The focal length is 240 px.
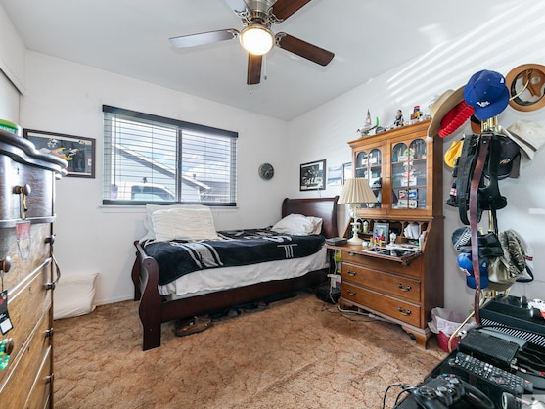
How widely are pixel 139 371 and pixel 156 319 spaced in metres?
0.35

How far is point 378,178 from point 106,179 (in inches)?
121

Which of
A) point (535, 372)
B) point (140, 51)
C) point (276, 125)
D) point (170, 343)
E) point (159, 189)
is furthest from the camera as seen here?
point (276, 125)

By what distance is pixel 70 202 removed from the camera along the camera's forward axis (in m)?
2.66

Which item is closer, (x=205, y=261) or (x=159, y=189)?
(x=205, y=261)

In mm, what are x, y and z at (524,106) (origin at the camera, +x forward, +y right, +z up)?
(1545, 1643, 638)

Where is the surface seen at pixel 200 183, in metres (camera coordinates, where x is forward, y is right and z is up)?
(3.51, -1.05, 0.30)

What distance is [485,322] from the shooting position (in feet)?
3.21

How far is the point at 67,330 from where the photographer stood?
218cm

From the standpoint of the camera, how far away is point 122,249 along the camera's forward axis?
2895 mm

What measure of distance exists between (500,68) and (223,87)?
9.13ft

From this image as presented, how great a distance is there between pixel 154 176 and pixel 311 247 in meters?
2.20

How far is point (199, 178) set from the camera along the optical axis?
3.51 meters

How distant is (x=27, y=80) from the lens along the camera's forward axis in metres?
2.46

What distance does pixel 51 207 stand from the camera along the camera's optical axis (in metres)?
1.11

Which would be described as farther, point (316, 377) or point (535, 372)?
point (316, 377)

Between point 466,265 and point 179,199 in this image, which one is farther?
point 179,199

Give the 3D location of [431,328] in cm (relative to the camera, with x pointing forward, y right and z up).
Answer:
(193, 128, -100)

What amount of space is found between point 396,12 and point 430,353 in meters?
2.66

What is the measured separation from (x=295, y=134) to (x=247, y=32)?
2.52 meters

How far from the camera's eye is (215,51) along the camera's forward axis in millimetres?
2411

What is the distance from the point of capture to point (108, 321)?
92.4 inches

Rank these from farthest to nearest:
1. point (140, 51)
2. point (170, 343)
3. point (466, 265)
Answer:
point (140, 51) > point (170, 343) > point (466, 265)
